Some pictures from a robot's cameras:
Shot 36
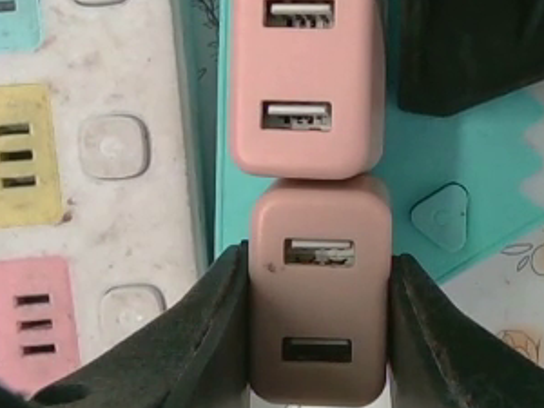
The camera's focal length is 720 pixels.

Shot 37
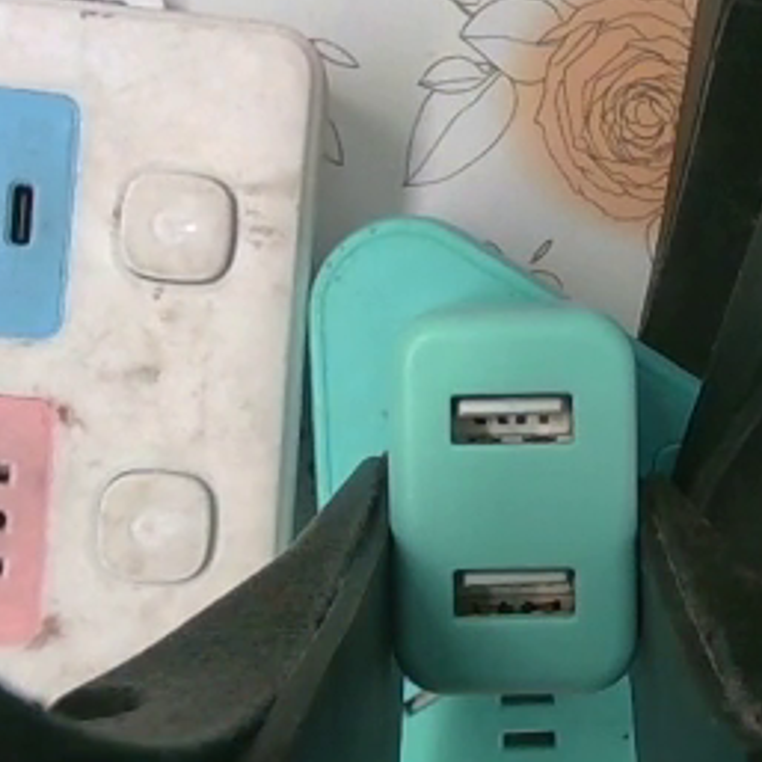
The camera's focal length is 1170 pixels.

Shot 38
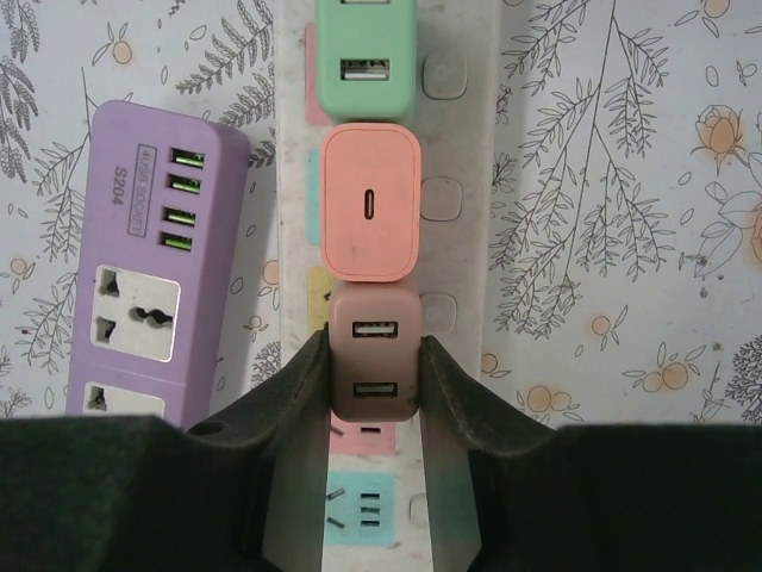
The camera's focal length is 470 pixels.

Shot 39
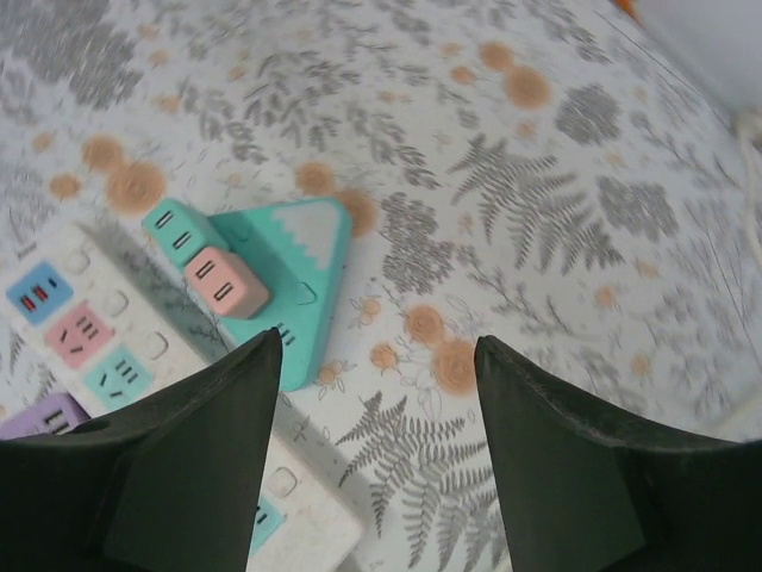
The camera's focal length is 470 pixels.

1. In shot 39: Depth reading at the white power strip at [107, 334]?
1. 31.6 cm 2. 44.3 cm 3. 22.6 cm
1.
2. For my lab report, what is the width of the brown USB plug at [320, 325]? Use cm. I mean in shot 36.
2.2 cm.
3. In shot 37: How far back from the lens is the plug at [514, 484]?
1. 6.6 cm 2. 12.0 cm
2.
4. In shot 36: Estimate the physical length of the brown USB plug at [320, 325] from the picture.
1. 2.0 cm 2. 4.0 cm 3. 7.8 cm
2.
